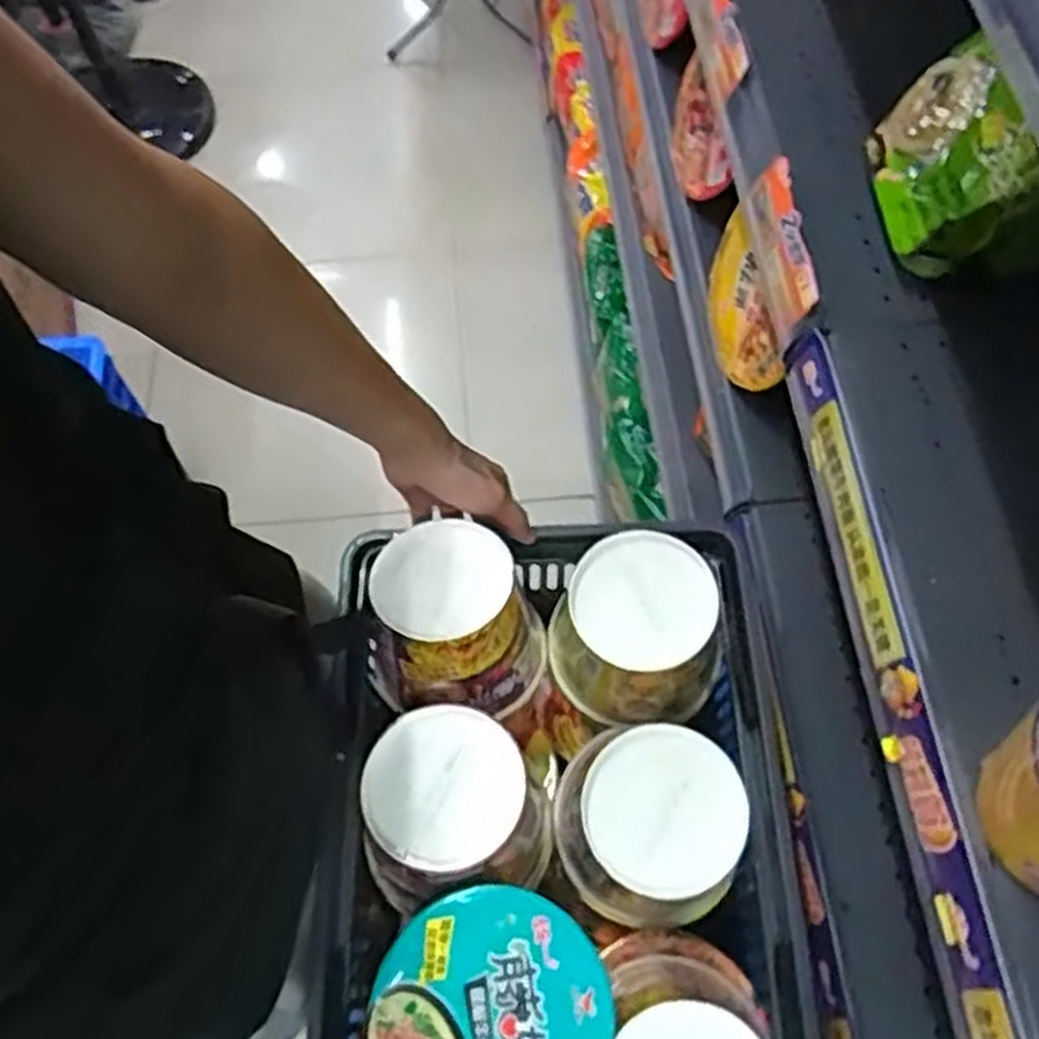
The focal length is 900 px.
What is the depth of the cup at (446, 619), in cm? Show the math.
Endpoints: (456, 518), (456, 704)
Real size: about 13.8 cm
Apparent size = 704 - 518 = 186 px
Distance = focal length * real size / apparent size = 900 * 13.8 / 186 = 66.8 cm
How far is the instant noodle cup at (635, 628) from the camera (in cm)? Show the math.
Endpoints: (632, 530), (632, 725)
Real size: about 14.4 cm
Apparent size = 725 - 530 = 195 px
Distance = focal length * real size / apparent size = 900 * 14.4 / 195 = 66.5 cm
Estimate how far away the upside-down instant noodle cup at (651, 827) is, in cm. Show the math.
Endpoints: (654, 724), (654, 929)
Real size: about 13.8 cm
Apparent size = 929 - 724 = 205 px
Distance = focal length * real size / apparent size = 900 * 13.8 / 205 = 60.6 cm
